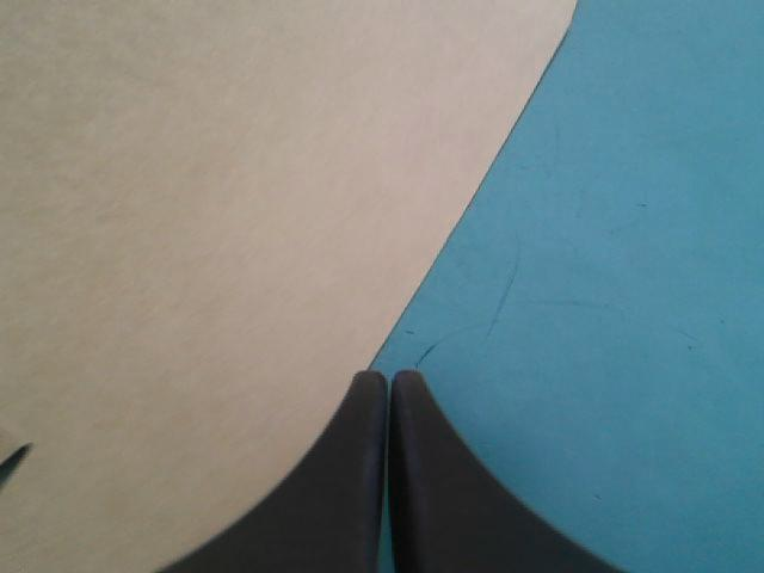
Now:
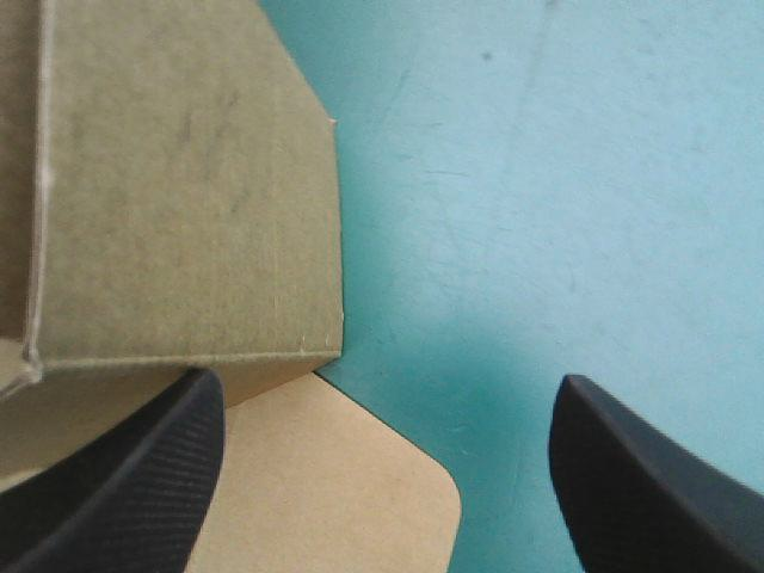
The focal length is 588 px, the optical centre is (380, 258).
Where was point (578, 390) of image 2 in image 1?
on the gripper
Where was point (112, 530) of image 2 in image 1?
on the gripper
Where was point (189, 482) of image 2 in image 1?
on the gripper
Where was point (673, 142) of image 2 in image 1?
out of view
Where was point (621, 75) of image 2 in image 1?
out of view
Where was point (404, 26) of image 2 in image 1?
out of view
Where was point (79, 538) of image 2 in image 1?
on the gripper
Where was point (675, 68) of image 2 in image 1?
out of view
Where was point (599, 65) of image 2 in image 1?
out of view
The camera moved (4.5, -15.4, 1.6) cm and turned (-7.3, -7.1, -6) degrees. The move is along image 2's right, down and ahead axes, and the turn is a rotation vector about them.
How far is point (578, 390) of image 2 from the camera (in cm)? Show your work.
Match in image 1: it moves with the camera, so can't triangulate
Depth ≈ 10.9 cm
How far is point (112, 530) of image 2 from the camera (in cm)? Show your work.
Match in image 1: it moves with the camera, so can't triangulate
Depth ≈ 7.7 cm
